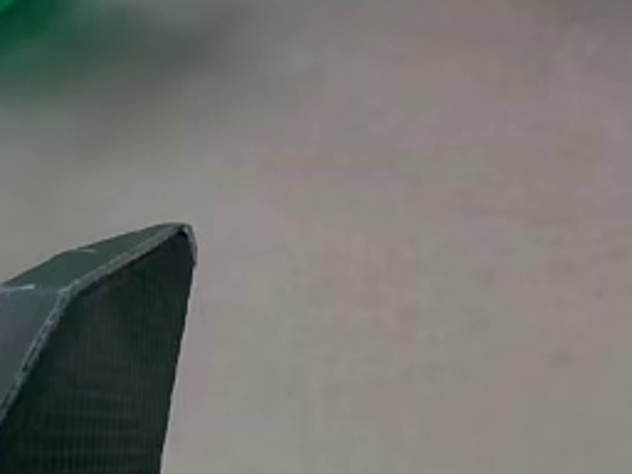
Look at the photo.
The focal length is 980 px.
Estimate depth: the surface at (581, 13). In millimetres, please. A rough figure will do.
344
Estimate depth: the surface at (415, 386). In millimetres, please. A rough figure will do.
207
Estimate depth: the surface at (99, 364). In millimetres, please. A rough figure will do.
80
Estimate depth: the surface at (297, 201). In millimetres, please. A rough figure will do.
256
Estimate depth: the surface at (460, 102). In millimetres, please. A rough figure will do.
295
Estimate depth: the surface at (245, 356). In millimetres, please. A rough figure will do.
215
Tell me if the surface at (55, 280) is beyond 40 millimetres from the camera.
Yes.
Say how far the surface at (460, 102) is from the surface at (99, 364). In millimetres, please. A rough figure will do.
230
